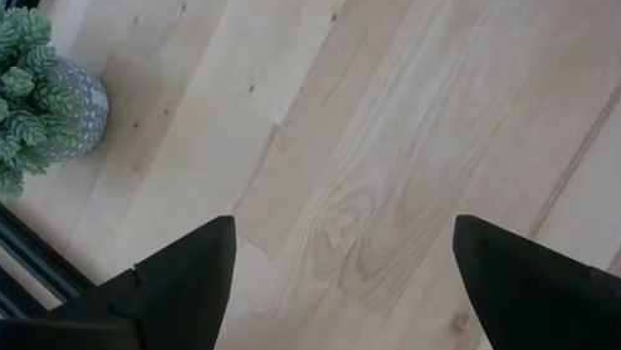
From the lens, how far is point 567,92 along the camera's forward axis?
0.836 feet

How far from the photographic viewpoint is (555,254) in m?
0.080

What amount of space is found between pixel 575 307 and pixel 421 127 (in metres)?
0.229

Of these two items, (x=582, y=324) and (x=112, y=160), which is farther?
(x=112, y=160)

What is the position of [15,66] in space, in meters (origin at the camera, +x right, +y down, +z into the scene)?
(-0.211, -0.078, 0.286)

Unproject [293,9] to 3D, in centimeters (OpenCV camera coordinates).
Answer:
(-1.3, -13.0, 31.7)

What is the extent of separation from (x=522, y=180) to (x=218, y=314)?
23.3 centimetres

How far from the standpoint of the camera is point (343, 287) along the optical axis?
0.985 ft

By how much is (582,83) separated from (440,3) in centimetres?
10.6

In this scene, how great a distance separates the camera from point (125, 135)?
0.369m

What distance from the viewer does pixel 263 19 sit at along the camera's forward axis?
32.6 cm

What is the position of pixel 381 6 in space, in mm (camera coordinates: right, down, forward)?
(52, -123, 295)

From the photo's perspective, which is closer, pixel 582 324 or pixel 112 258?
pixel 582 324

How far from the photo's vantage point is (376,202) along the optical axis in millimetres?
294

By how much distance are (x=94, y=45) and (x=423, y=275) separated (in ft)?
1.173

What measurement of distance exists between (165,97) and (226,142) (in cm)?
7.5

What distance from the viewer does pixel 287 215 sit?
0.316m

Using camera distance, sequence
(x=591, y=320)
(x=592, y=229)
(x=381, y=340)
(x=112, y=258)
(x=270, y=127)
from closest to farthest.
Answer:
(x=591, y=320)
(x=592, y=229)
(x=381, y=340)
(x=270, y=127)
(x=112, y=258)

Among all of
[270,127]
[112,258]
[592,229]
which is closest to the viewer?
[592,229]

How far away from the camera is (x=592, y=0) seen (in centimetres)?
25.1

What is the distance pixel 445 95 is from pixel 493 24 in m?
0.056

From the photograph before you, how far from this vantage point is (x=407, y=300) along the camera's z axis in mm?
285
